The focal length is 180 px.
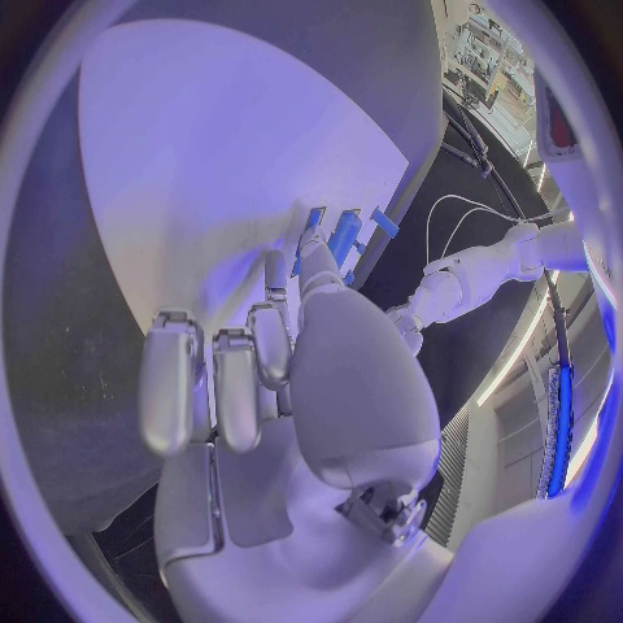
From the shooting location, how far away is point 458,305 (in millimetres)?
295

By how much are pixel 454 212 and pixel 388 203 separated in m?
0.511

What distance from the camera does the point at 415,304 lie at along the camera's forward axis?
0.334 meters

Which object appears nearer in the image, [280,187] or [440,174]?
[280,187]

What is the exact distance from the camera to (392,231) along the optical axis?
0.746ft

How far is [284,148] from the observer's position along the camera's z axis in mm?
79

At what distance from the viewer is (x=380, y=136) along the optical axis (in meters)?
0.136

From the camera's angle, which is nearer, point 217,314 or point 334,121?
point 334,121

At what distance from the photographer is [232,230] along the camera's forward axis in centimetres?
8.8

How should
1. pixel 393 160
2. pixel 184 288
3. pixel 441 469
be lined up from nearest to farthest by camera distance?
pixel 184 288, pixel 393 160, pixel 441 469

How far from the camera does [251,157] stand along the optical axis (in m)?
0.069

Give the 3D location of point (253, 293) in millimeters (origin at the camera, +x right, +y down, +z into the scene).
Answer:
(-43, -12, 143)

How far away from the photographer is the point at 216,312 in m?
0.117

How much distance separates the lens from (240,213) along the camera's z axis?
85mm

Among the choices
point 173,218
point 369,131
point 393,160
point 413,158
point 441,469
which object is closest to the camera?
point 173,218

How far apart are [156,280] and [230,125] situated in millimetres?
65

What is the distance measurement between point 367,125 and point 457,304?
0.348 meters

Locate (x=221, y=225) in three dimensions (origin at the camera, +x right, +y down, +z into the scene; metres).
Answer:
(-0.043, -0.035, 0.080)

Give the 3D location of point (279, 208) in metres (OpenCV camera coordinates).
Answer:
(-0.017, -0.053, 0.106)

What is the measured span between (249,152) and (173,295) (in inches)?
2.77

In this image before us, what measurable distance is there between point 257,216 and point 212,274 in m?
0.039

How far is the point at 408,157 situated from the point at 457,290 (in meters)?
0.235

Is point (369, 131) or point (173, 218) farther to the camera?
point (369, 131)
